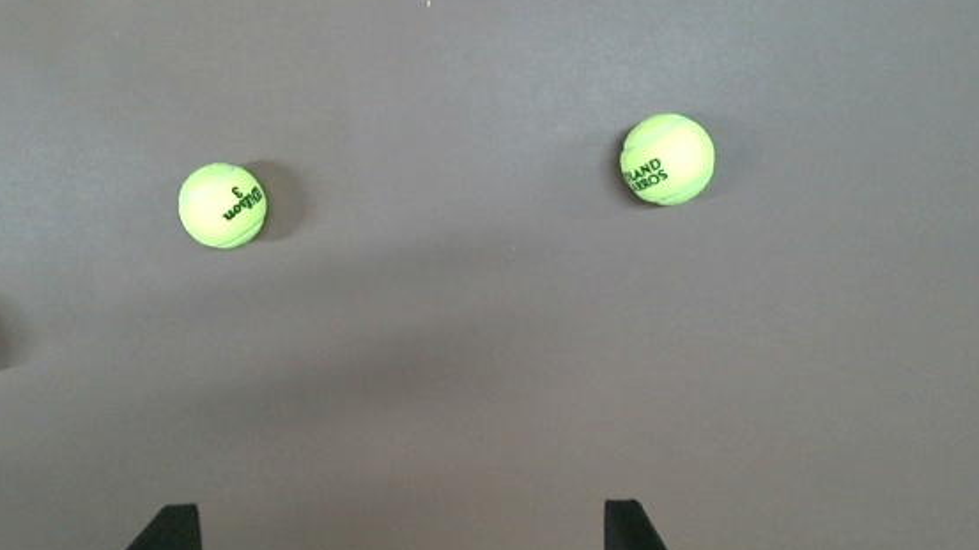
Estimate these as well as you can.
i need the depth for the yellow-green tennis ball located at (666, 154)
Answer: 49.3 centimetres
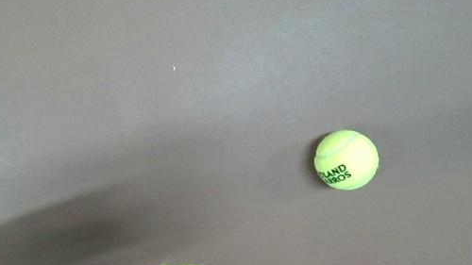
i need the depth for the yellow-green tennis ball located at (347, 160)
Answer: 38.9 centimetres
